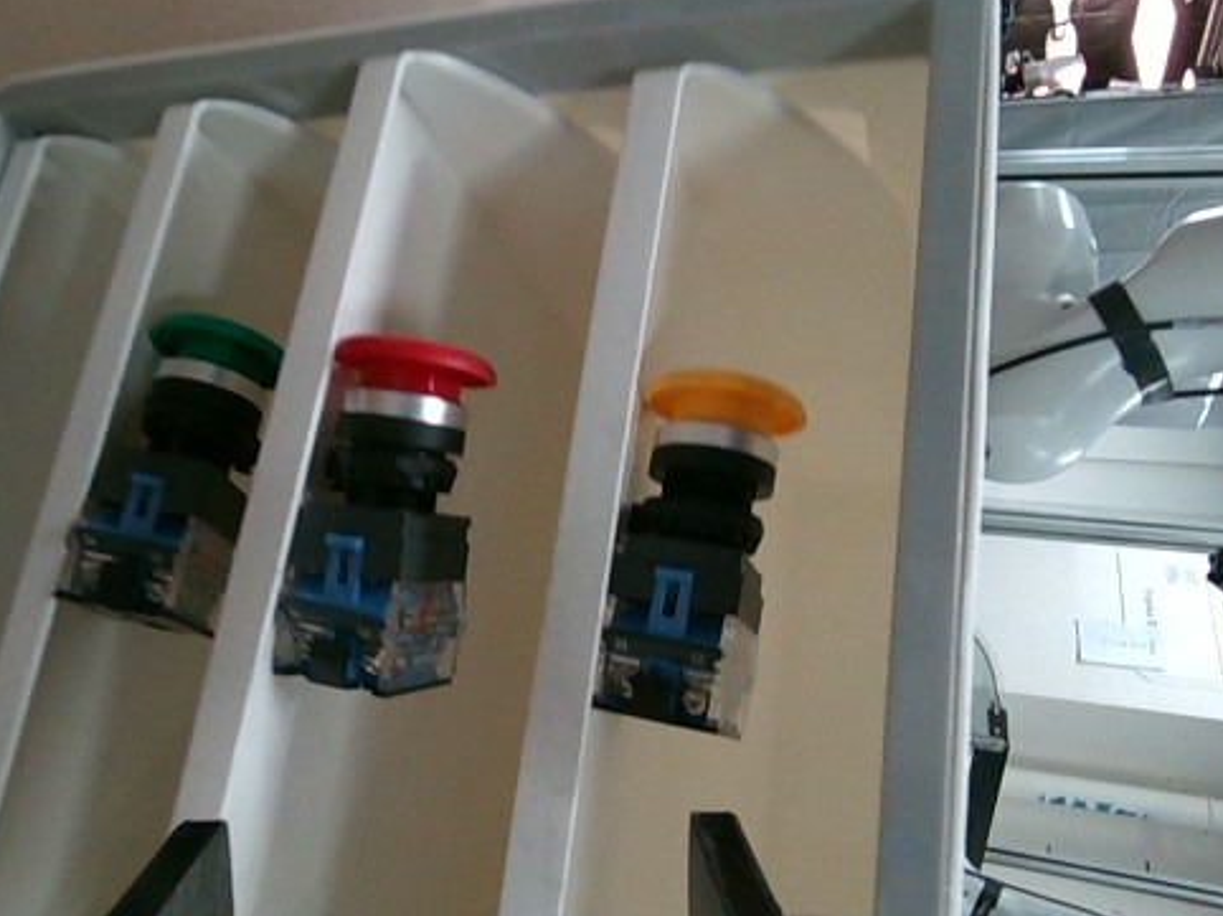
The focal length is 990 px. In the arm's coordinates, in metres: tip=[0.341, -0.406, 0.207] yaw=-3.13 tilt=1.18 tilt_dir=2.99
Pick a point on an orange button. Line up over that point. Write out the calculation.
Orange button: pixel (693, 551)
Spot straight below the gripper: left of the picture
Error right in the picture ~ 0.067 m
Error up in the picture ~ 0.035 m
Picture right, in the arm's axes = (cos(yaw), sin(yaw)) = (cos(-3.13), sin(-3.13)) = (-1.000, -0.012)
Picture up, in the arm's axes = (-sin(yaw), cos(yaw)) = (0.012, -1.000)
Move = error right * picture right + error up * picture up = 0.067 * (-1.000, -0.012) + 0.035 * (0.012, -1.000) = (-0.067, -0.036) m
Target = tip + move = (0.341, -0.406) + (-0.067, -0.036) = (0.274, -0.442) m
Distance to move = sqrt((-0.067)**2 + (-0.036)**2) = 0.076 m
Lined up before the move (within 0.02 m)? 0.076 >= 0.02, so no
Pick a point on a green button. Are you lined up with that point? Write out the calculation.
Green button: pixel (183, 485)
Spot straight below the gripper: left of the picture
Error right in the picture ~ 0.051 m
Error up in the picture ~ 0.044 m
Picture right, in the arm's axes = (cos(yaw), sin(yaw)) = (cos(-3.13), sin(-3.13)) = (-1.000, -0.012)
Picture up, in the arm's axes = (-sin(yaw), cos(yaw)) = (0.012, -1.000)
Move = error right * picture right + error up * picture up = 0.051 * (-1.000, -0.012) + 0.044 * (0.012, -1.000) = (-0.050, -0.045) m
Target = tip + move = (0.341, -0.406) + (-0.050, -0.045) = (0.291, -0.451) m
Distance to move = sqrt((-0.050)**2 + (-0.045)**2) = 0.067 m
Lined up (within 0.02 m)? 0.067 >= 0.02, so no
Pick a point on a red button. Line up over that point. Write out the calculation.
Red button: pixel (386, 529)
Spot straight below the gripper: left of the picture
Error right in the picture ~ 0.043 m
Error up in the picture ~ 0.040 m
Picture right, in the arm's axes = (cos(yaw), sin(yaw)) = (cos(-3.13), sin(-3.13)) = (-1.000, -0.012)
Picture up, in the arm's axes = (-sin(yaw), cos(yaw)) = (0.012, -1.000)
Move = error right * picture right + error up * picture up = 0.043 * (-1.000, -0.012) + 0.040 * (0.012, -1.000) = (-0.043, -0.041) m
Target = tip + move = (0.341, -0.406) + (-0.043, -0.041) = (0.298, -0.447) m
Distance to move = sqrt((-0.043)**2 + (-0.041)**2) = 0.059 m
Lined up before the move (within 0.02 m)? 0.059 >= 0.02, so no
